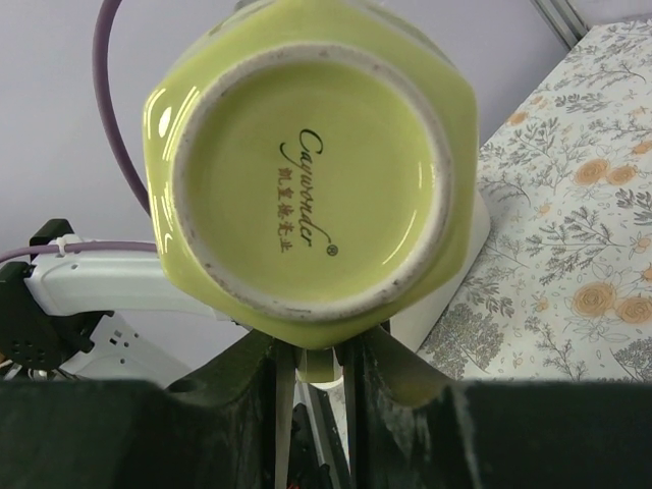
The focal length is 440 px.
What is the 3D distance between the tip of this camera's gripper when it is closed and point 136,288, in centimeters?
28.3

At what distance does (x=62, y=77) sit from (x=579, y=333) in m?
0.753

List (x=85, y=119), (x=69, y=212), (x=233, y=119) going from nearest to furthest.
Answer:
(x=233, y=119)
(x=85, y=119)
(x=69, y=212)

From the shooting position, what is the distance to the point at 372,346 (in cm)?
9.5

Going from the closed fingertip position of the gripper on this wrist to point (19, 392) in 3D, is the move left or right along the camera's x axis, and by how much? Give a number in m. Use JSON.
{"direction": "left", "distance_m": 0.021}

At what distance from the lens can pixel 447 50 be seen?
73.7 cm

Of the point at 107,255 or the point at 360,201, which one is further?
the point at 107,255

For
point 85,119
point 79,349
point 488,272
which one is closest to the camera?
point 79,349

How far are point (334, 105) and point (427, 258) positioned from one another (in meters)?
0.031

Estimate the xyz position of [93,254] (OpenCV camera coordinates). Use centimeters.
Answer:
(-20.9, 0.9, 39.1)

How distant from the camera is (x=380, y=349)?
0.093 meters

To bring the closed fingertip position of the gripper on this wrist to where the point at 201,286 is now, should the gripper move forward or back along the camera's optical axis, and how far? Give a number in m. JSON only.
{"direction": "back", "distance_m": 0.068}

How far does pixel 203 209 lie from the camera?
0.250 ft

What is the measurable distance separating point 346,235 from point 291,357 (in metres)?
0.047

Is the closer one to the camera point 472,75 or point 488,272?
point 488,272

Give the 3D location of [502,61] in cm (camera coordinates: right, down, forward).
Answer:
(30.5, -31.5, 76.0)

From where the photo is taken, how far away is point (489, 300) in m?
0.530

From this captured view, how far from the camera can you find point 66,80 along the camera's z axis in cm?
65.3

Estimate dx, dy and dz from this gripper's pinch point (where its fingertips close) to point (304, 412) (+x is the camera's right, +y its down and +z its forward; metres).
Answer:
(-0.031, 0.238, 0.523)

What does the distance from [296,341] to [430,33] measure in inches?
29.49

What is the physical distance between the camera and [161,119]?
2.94 inches

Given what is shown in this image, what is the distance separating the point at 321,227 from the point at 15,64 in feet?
2.495

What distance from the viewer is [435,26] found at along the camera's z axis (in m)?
0.719

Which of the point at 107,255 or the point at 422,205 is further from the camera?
the point at 107,255

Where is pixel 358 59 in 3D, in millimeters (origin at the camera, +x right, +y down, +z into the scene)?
(5, -29, 70)

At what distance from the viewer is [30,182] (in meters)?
0.695

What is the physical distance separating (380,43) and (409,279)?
0.134ft
